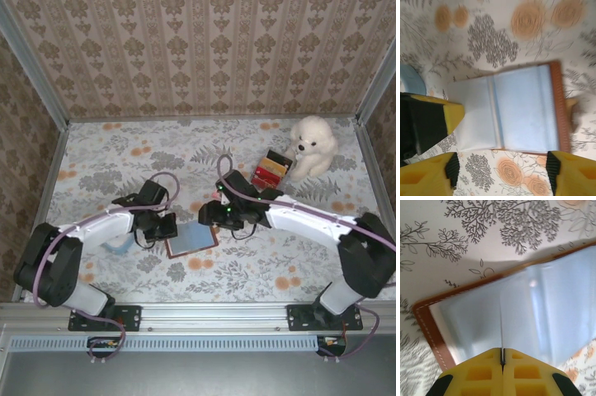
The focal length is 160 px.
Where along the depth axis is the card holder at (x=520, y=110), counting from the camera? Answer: approx. 18.4cm
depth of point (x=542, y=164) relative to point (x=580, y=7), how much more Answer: approx. 4.6cm
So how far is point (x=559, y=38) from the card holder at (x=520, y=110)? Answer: approx. 8.6cm
